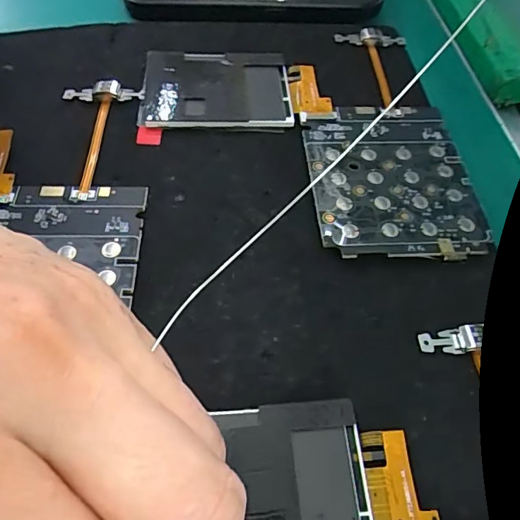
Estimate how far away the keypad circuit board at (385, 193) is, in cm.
18.7
